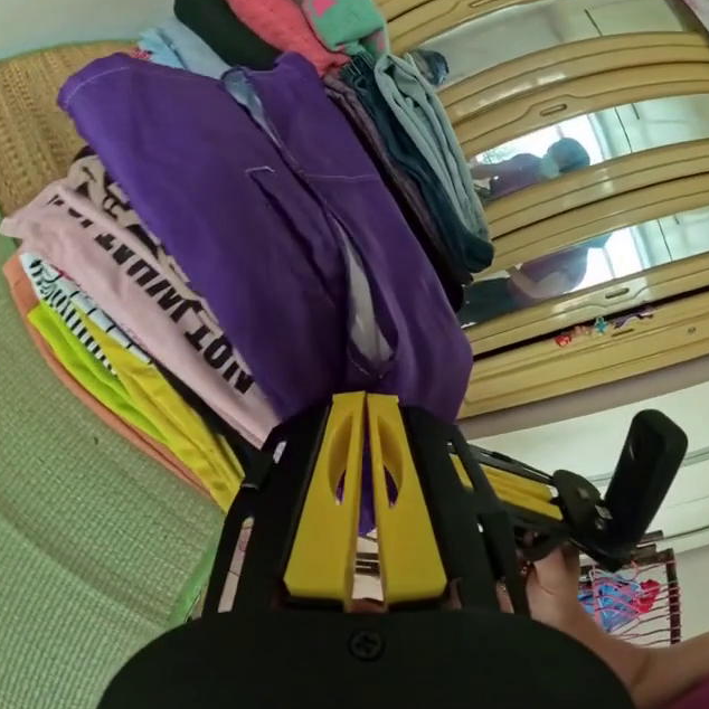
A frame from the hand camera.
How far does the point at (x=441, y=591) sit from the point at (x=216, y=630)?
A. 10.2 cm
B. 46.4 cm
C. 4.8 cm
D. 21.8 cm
C.
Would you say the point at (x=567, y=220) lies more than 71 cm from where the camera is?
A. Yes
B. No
A.
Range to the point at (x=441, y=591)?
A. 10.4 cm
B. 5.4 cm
B.
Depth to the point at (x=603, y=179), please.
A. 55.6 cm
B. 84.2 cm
B.
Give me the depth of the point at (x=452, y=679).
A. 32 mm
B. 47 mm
A.
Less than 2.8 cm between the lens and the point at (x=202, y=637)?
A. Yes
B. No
B.
